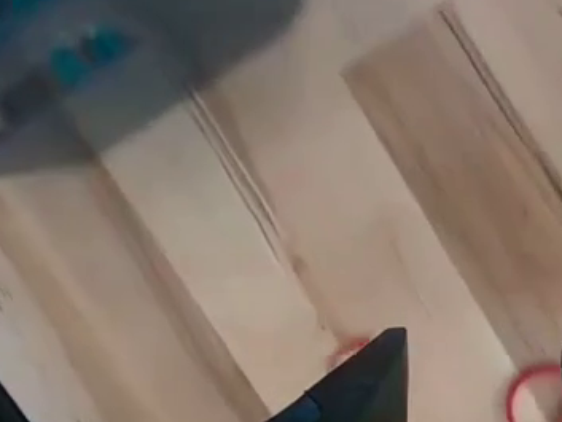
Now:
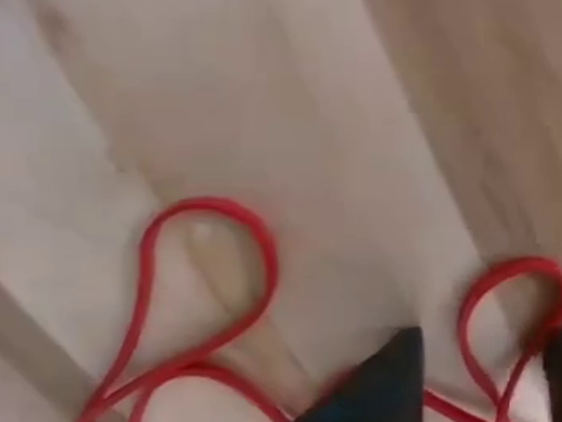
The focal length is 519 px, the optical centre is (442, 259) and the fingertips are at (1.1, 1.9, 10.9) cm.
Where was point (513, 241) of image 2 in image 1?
[533, 356]
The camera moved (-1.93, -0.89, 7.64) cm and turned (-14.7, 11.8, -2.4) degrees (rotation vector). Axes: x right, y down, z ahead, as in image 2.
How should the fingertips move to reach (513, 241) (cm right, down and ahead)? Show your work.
Same point in image 1: (533, 356)
Lens distortion: small
Without the rotation = (533, 356) rotated by (14.7, -11.8, 2.4) degrees = (423, 222)
Parallax in x = 423 - 513 = -90 px
Pixels from centre = 423 - 442 = -19 px
Depth = (focal length * move right - pixels from centre * move ahead) / parallax = (519 * (-1.93) - (-19) * 7.64) / (-90) = (-1001.67 - (-145.16)) / (-90) = -856.51 / (-90) = 9.5 cm
Right of the camera = (x - centre x) * depth / focal length = (513 - 442) * 9.5 / 519 = 1.3 cm
Down from the camera = (y - centre y) * depth / focal length = (241 - 259) * 9.5 / 519 = -0.3 cm
From the fingertips = (right, down, depth) - fingertips = (1.3, -0.3, 9.5) - (1.1, 1.9, 10.9) = (0.2, -2.2, -1.4) cm
If I closed now, would that point be between the fingertips? no
